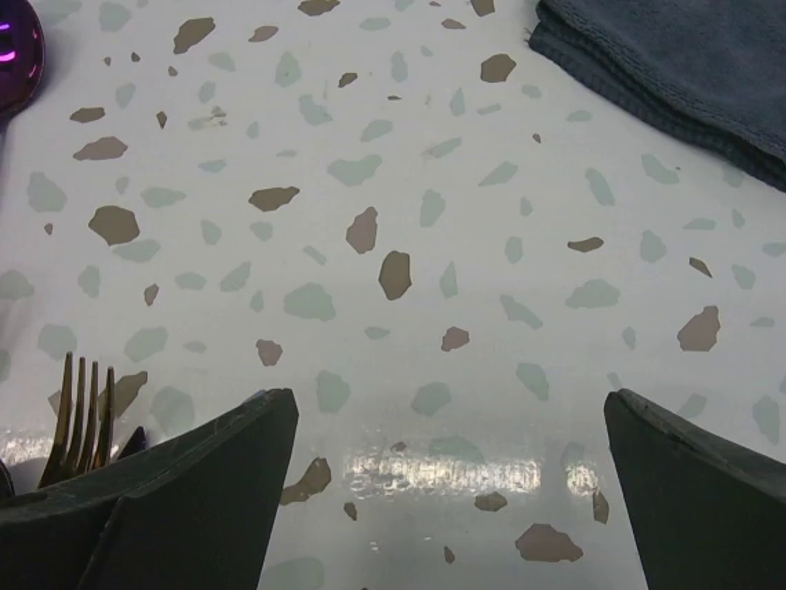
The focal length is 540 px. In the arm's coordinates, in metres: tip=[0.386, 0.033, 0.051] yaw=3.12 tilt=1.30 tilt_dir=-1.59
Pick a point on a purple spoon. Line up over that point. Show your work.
Purple spoon: pixel (29, 75)
Going straight down, the gripper lands at: (447, 437)
Gap right in the image ≈ -0.175 m
Gap up in the image ≈ 0.146 m
Image right, in the arm's axes = (cos(yaw), sin(yaw)) = (cos(3.12), sin(3.12)) = (-1.000, 0.022)
Image up, in the arm's axes = (-sin(yaw), cos(yaw)) = (-0.022, -1.000)
Move = gap right × image right + gap up × image up = -0.175 × (-1.000, 0.022) + 0.146 × (-0.022, -1.000) = (0.172, -0.150) m
Goal = tip + move = (0.386, 0.033) + (0.172, -0.150) = (0.558, -0.117) m
Length of the move = √(0.172² + (-0.150)²) = 0.228 m
Lined up already (within 0.02 m)? 0.228 ≥ 0.02, so no
